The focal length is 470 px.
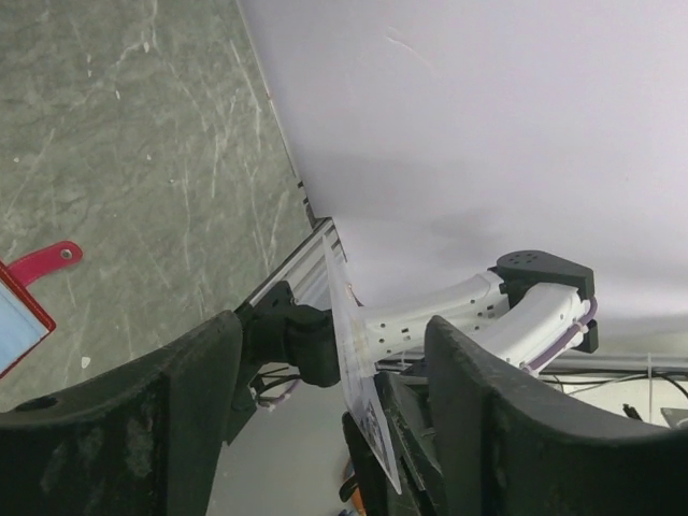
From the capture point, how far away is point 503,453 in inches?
2.50

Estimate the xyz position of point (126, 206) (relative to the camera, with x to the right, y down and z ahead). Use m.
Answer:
(-0.220, -0.052, 0.470)

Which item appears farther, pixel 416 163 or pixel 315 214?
pixel 315 214

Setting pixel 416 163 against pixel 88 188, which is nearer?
pixel 88 188

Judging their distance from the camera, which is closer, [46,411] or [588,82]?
[46,411]

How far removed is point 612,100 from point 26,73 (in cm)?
64.1

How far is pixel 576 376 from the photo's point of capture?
753 mm

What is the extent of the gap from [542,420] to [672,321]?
34.57 inches

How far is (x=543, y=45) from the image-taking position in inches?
22.79

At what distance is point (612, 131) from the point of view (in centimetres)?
60.1

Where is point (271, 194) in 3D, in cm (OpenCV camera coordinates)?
(-10.7, -9.5, 69.0)

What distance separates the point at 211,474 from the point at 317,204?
73.5 cm

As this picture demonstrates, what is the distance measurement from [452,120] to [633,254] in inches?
13.60

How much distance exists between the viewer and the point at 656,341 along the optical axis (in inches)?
30.26

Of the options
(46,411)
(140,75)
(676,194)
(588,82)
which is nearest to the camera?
(46,411)

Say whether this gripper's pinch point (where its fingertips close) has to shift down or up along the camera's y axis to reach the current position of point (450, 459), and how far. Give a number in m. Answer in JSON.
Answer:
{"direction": "down", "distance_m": 0.024}

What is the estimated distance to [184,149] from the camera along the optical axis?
1.789 feet

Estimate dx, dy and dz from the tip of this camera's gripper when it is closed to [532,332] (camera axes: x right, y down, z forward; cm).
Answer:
(18.3, 5.2, 28.6)

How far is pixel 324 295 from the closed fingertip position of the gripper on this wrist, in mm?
649

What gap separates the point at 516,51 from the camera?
1.944 ft

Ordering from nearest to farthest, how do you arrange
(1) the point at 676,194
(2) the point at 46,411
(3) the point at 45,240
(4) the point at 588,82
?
(2) the point at 46,411 → (3) the point at 45,240 → (4) the point at 588,82 → (1) the point at 676,194

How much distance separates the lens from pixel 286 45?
70.7cm

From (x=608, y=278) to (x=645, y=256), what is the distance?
6.2 centimetres

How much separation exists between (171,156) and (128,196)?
3.12 inches

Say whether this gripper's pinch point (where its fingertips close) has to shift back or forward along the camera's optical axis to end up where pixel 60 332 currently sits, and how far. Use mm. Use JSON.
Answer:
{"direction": "forward", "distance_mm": 253}

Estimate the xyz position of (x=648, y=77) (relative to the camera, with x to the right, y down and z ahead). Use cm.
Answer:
(37.3, -22.0, 55.8)

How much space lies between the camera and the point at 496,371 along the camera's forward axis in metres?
0.09
